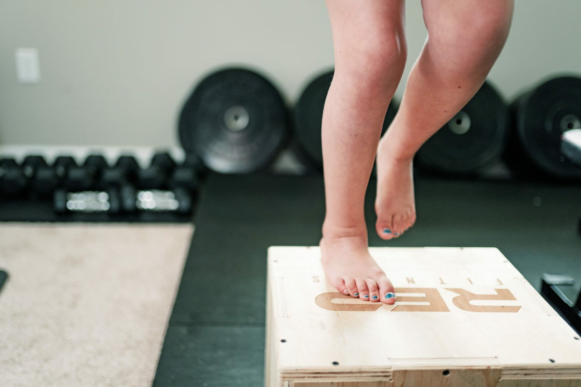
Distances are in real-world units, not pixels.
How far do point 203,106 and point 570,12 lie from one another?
1.77 metres

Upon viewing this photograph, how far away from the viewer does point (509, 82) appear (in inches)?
97.3

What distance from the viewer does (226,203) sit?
1989mm

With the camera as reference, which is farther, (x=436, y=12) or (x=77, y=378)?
(x=77, y=378)

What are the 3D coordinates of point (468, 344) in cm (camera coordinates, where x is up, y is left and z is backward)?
(-25, -30, -83)

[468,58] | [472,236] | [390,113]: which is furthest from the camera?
[390,113]

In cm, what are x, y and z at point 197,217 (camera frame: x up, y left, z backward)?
(-9, 34, -185)

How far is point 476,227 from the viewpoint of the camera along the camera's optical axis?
184 cm

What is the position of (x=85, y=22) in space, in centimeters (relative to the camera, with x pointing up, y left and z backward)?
(78, 94, -229)

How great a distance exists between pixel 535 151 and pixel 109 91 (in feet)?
6.56

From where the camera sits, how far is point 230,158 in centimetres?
230

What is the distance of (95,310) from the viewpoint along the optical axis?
134 centimetres

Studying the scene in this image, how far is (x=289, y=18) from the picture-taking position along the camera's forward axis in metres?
2.35

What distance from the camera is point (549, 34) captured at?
2389 millimetres

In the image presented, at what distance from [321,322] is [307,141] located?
4.81ft

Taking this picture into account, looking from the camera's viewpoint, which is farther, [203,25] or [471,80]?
[203,25]

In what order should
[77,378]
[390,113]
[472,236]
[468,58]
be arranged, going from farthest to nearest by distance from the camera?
[390,113], [472,236], [77,378], [468,58]

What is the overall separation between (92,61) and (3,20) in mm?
412

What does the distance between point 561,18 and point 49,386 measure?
253 cm

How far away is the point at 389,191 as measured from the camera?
1.12 m

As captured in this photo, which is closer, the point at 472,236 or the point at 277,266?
the point at 277,266

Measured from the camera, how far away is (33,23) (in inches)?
89.6

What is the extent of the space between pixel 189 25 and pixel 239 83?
0.36 m
